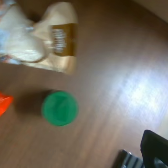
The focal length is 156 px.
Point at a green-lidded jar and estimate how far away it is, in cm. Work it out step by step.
Position in the image: (59, 108)
Edges: (47, 96), (73, 120)
Size in the image = sqrt((73 - 47)**2 + (120 - 96)**2) = 35 px
Physical size ~ 6.6 cm
Depth = focal length * physical size / size in the image = 156 * 6.6 / 35 = 29.4 cm
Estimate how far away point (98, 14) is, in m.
0.392
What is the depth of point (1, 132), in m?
0.352
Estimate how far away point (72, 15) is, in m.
0.315
